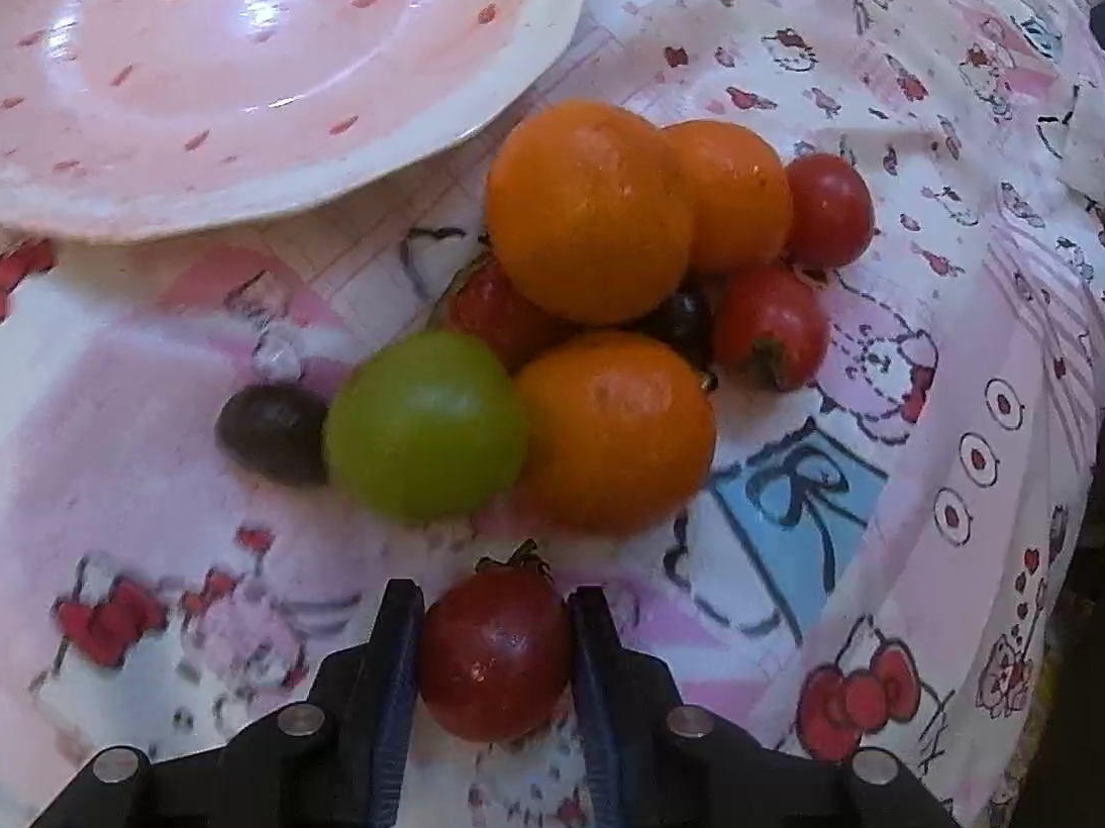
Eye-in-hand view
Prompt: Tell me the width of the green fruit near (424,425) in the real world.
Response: About 3.3 cm.

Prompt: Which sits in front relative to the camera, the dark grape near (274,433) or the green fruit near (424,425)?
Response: Pretty sure it's the green fruit.

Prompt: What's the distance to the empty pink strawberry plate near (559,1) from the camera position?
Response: Somewhere near 13.4 cm.

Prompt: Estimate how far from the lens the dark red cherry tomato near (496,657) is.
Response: It's about 9.8 cm away.

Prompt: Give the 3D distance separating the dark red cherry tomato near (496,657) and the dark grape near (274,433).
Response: 6.1 cm

